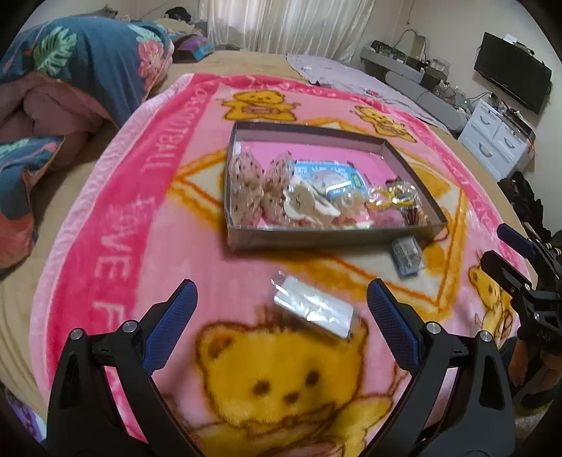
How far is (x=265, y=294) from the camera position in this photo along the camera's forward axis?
7.41 inches

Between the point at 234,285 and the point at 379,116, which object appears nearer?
the point at 234,285

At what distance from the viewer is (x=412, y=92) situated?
154.7cm

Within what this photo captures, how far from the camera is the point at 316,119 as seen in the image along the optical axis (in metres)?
0.46

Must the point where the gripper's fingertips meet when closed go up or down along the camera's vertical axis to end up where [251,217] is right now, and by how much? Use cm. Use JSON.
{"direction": "up", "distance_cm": 4.1}

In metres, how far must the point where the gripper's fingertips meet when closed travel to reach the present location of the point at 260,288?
0.07

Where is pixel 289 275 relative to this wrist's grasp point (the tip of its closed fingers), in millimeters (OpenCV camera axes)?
(9, 15, 75)

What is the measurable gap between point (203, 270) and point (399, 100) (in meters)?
1.12

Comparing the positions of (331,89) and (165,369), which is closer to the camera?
(165,369)

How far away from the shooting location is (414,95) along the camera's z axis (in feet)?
5.02

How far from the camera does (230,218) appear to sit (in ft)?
0.67

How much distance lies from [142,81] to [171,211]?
34.2cm

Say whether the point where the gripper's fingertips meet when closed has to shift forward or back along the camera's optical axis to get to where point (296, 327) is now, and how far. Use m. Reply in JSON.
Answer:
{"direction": "forward", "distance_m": 0.041}

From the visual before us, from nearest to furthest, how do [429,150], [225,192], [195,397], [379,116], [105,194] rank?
[195,397] < [225,192] < [105,194] < [429,150] < [379,116]

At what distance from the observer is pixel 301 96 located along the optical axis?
55.8 cm

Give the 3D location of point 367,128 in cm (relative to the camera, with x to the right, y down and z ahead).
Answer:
(22.7, -24.8, 49.1)

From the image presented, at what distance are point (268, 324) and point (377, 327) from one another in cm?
10.5

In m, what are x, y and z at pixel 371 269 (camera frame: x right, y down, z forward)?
(0.102, 0.051, 0.223)

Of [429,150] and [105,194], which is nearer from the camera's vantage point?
[105,194]

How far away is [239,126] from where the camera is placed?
331mm

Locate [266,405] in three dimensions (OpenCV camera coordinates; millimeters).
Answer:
(-11, 139, 122)

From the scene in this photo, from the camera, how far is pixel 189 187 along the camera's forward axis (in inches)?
10.41

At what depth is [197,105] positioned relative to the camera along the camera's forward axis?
42.7cm

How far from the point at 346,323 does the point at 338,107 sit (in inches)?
22.88

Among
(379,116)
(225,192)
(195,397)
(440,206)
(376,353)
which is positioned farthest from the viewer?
(379,116)

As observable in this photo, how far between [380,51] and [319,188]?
3.06 m

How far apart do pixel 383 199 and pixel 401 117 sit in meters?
0.62
